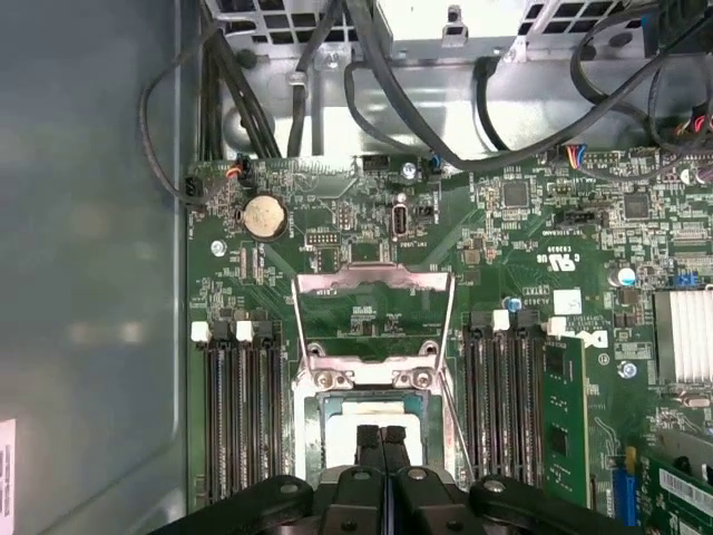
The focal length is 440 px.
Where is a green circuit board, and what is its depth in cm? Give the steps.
Location: (533, 234)
Edges: (191, 333), (654, 337)
Span in the image = √((654 − 191)² + (337 − 333)²) = 463 px
Real span ≈ 21.6 cm
Depth = focal length × real span / span in the image = 440 × 21.6 / 463 = 20.5 cm
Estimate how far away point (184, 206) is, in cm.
21.7
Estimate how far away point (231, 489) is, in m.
0.21
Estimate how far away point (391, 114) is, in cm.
23.4
